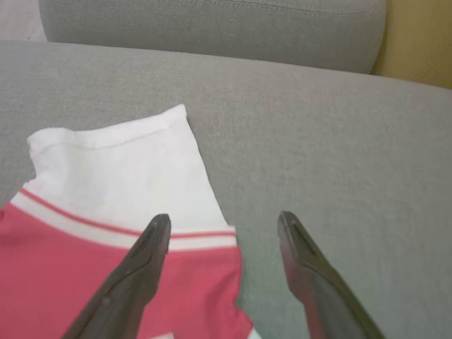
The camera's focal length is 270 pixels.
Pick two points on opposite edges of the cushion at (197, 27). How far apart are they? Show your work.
Physical size ≈ 53.4 cm
Endpoints: (44, 27), (383, 27)
Size in pixels = 383 - 44 = 339 px
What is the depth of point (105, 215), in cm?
19.6
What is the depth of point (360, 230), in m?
0.20
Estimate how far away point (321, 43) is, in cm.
39.6
